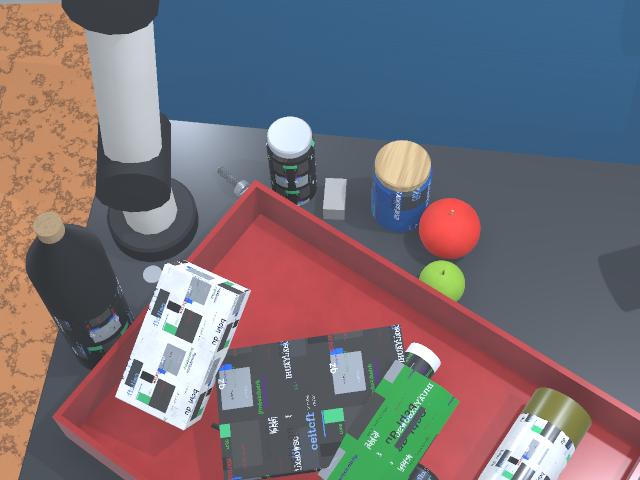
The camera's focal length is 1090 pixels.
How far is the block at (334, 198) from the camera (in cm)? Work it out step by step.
True size ~ 5.6 cm
Edge pixels: (333, 218), (336, 178)
Size in the image = sqrt((336 - 333)**2 + (218 - 178)**2) = 40 px
Distance = focal length * true size / size in the image = 1090 * 5.6 / 40 = 152.6 cm
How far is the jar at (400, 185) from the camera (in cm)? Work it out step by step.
True size ~ 7.5 cm
Edge pixels: (372, 185), (430, 187)
Size in the image = sqrt((430 - 372)**2 + (187 - 185)**2) = 58 px
Distance = focal length * true size / size in the image = 1090 * 7.5 / 58 = 140.9 cm
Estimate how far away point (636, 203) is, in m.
1.50
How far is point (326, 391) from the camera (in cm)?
129.6
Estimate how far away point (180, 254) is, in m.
1.48
